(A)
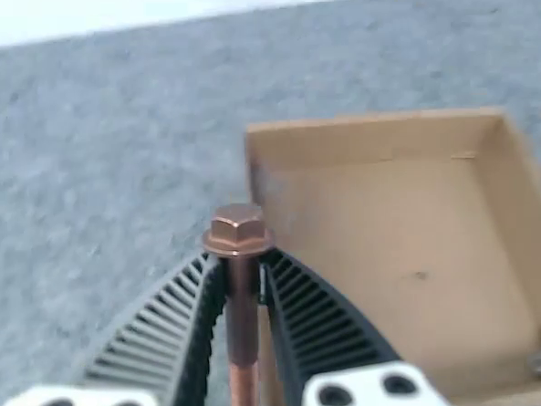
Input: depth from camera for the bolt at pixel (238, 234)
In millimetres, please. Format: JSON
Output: {"value_mm": 105}
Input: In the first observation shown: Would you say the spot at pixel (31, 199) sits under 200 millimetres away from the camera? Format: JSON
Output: {"value": false}
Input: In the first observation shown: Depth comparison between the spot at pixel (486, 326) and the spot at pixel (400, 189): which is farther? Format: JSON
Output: {"value": "spot at pixel (400, 189)"}
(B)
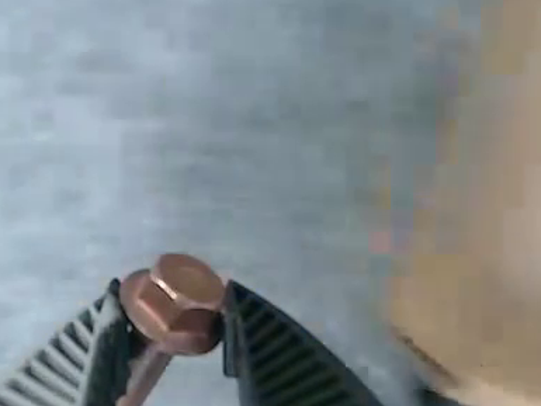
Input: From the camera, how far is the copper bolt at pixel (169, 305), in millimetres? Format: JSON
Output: {"value_mm": 108}
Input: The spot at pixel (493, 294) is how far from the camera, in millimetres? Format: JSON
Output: {"value_mm": 180}
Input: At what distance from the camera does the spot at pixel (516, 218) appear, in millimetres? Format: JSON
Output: {"value_mm": 179}
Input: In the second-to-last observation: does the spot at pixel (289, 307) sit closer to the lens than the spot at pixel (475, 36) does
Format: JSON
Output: {"value": true}
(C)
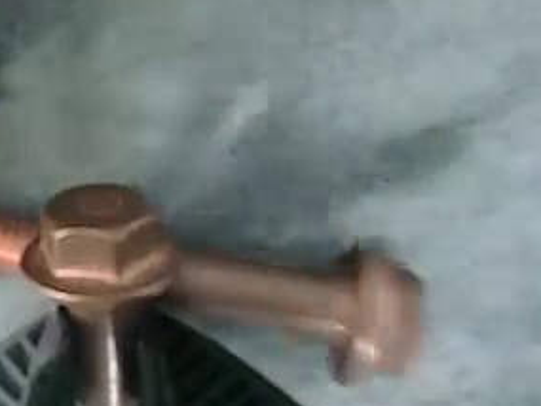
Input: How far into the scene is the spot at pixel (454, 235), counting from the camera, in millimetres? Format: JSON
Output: {"value_mm": 128}
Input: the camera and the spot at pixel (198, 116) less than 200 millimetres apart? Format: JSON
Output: {"value": true}
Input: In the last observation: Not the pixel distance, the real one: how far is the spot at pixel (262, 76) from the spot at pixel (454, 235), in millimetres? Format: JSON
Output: {"value_mm": 37}
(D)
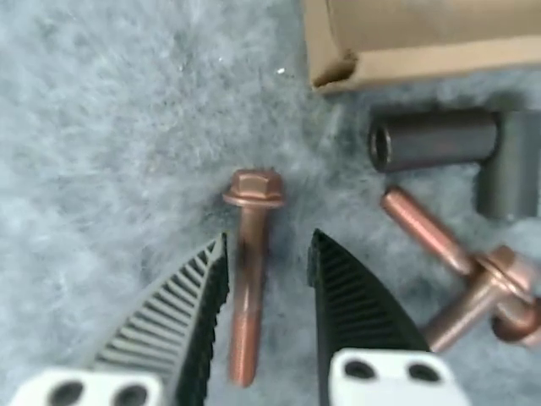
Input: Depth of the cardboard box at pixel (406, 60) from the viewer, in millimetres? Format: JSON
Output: {"value_mm": 90}
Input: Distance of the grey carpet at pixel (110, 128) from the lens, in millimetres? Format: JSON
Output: {"value_mm": 129}
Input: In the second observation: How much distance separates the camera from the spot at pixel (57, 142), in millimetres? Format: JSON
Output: {"value_mm": 157}
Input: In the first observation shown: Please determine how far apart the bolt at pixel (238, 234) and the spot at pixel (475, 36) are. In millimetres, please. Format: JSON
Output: {"value_mm": 330}
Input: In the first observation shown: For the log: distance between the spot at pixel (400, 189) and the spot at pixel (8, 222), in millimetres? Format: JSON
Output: {"value_mm": 241}
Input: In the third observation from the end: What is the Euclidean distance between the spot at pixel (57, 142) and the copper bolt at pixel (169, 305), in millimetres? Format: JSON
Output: {"value_mm": 69}
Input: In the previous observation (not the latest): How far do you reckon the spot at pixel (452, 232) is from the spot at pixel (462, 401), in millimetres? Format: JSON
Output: {"value_mm": 27}
